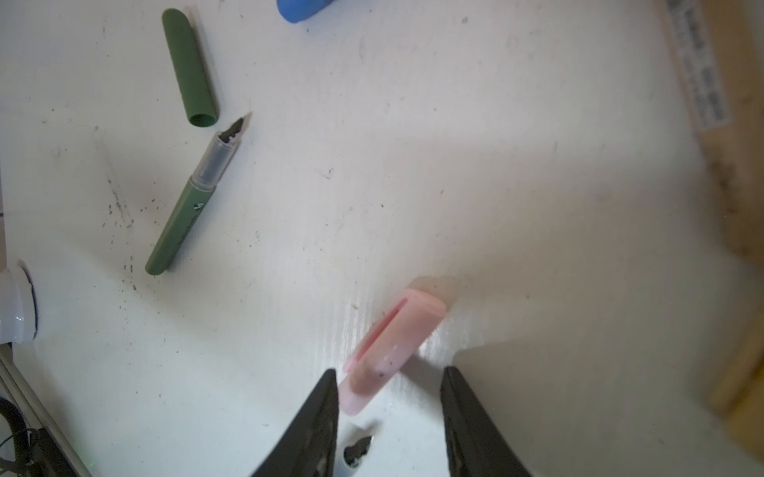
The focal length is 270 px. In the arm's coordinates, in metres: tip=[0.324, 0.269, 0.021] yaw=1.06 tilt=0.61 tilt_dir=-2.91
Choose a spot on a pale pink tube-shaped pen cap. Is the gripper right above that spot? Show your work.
Pale pink tube-shaped pen cap: pixel (396, 342)
Going straight down, the gripper lands at: (391, 379)
Offset right in the picture ≈ 0.002 m
Offset up in the picture ≈ 0.014 m
Picture right, in the arm's axes = (cos(yaw), sin(yaw)) = (cos(1.06), sin(1.06)) = (0.489, 0.872)
Picture up, in the arm's axes = (-sin(yaw), cos(yaw)) = (-0.872, 0.489)
Move = offset right × picture right + offset up × picture up = 0.002 × (0.489, 0.872) + 0.014 × (-0.872, 0.489) = (-0.011, 0.009) m
Target = tip + move = (0.324, 0.269) + (-0.011, 0.009) = (0.313, 0.278) m
Distance to move = √((-0.011)² + 0.009²) = 0.014 m
Lined up (within 0.02 m)? 0.014 < 0.02, so yes
